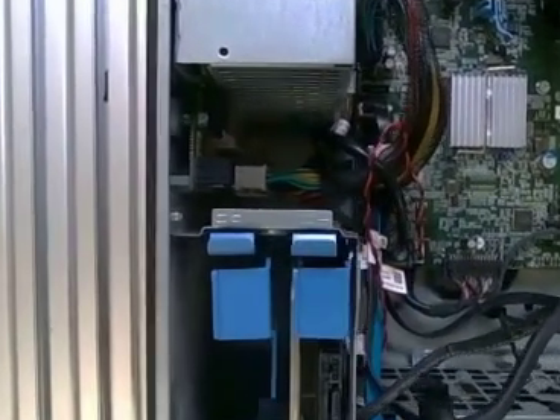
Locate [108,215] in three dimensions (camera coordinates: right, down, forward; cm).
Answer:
(-10.6, 0.4, 37.8)

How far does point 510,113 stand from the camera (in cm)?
34.4

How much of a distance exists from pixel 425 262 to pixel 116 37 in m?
0.233

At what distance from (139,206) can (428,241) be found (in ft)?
0.582

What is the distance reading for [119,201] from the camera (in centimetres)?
37.8

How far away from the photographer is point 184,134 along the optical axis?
0.239m

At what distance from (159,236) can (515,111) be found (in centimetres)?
23.1

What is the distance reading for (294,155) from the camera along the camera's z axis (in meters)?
0.348

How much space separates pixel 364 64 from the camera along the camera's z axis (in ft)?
1.143

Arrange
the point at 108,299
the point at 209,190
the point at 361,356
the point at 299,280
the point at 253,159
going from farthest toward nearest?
the point at 108,299
the point at 253,159
the point at 361,356
the point at 209,190
the point at 299,280

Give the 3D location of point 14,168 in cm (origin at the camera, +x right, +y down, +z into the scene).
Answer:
(-16.4, -2.5, 38.0)

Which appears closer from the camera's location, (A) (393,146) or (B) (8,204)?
(A) (393,146)

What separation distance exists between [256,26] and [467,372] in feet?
0.783

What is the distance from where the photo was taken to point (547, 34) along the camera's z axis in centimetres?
34.8

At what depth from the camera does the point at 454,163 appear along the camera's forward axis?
351 millimetres

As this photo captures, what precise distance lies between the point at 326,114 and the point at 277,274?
0.362 ft

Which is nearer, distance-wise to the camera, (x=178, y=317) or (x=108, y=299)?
(x=178, y=317)

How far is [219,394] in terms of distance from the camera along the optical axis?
1.027 feet

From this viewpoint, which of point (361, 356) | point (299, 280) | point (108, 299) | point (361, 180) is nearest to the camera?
point (299, 280)

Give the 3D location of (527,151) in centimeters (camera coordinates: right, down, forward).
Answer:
(14.5, -3.4, 35.0)

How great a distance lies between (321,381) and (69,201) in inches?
8.80

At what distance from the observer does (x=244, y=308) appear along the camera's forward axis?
0.220 meters

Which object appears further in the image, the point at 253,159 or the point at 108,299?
the point at 108,299
